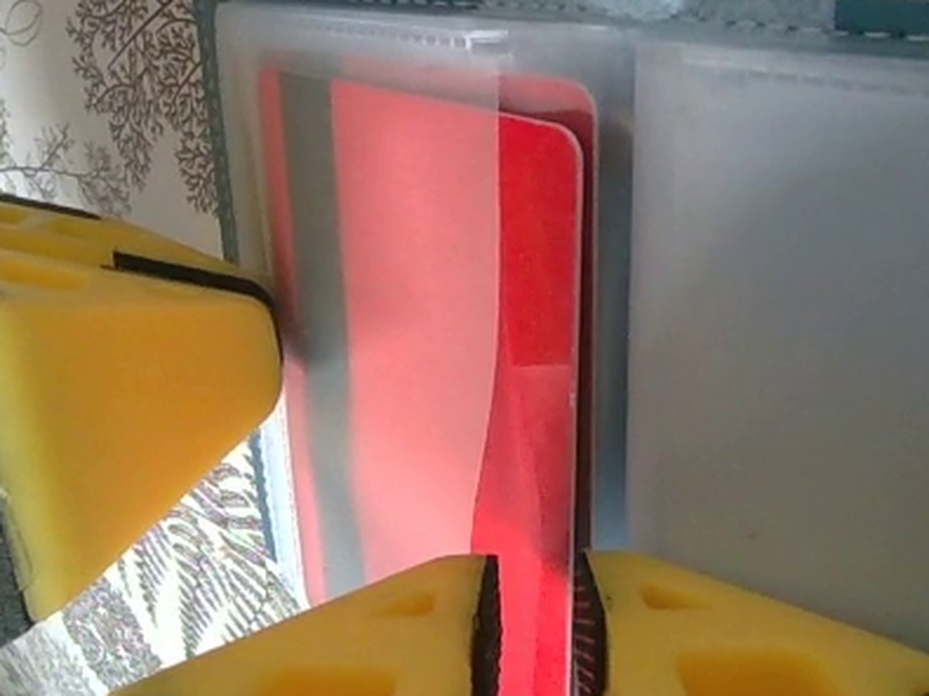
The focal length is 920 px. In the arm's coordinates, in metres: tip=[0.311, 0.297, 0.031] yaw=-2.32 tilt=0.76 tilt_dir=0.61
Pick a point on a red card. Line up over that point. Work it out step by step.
Red card: at (539, 269)
Spot straight below the gripper: (546, 588)
Offset right in the image ≈ -0.001 m
Offset up in the image ≈ 0.035 m
Image right, in the arm's axes = (cos(yaw), sin(yaw)) = (cos(-2.32), sin(-2.32)) = (-0.681, -0.732)
Image up, in the arm's axes = (-sin(yaw), cos(yaw)) = (0.732, -0.681)
Move = offset right × image right + offset up × image up = -0.001 × (-0.681, -0.732) + 0.035 × (0.732, -0.681) = (0.026, -0.023) m
New position = tip + move = (0.311, 0.297) + (0.026, -0.023) = (0.337, 0.274) m
Length of the move = √(0.026² + (-0.023)²) = 0.035 m
Lined up before moving (within 0.02 m)? 0.035 ≥ 0.02, so no
